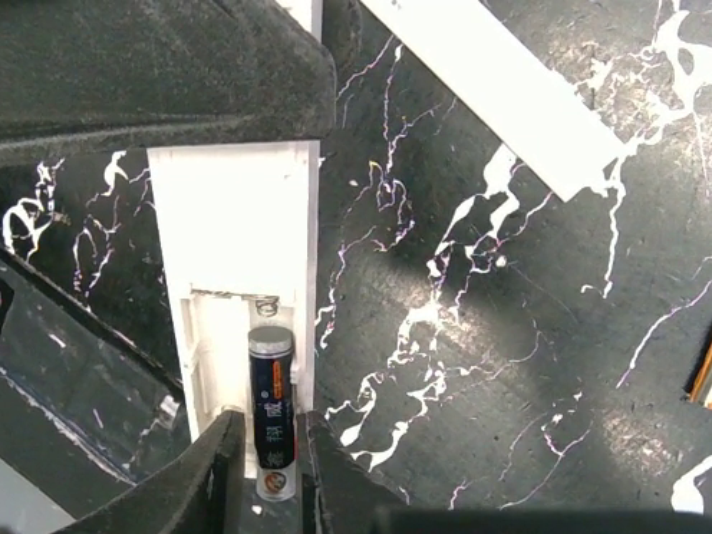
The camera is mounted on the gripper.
Tell the distance of the fingers tips to the battery. Use inches.
-> 0.5 inches
How far left or right should I steer the arm to line up with the remote control? Use inches.
-> 0.1 inches to the left
